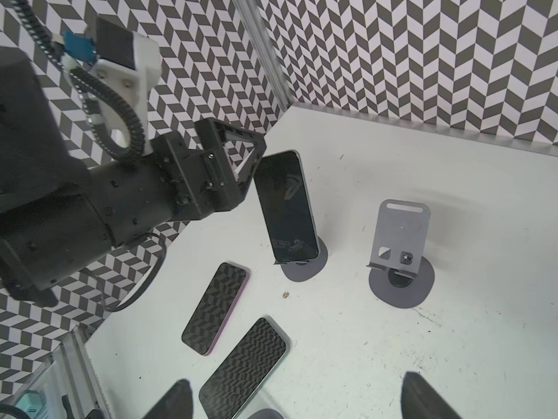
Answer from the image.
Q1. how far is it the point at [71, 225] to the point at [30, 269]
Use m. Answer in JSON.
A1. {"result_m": 0.031}

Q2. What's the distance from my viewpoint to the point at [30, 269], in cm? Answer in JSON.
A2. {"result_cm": 16.9}

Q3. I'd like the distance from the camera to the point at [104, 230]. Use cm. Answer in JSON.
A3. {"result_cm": 19.7}

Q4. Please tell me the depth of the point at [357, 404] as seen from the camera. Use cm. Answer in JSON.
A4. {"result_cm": 31.5}

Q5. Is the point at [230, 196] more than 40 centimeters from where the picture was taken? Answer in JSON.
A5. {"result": false}

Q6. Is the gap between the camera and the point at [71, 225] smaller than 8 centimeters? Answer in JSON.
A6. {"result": false}

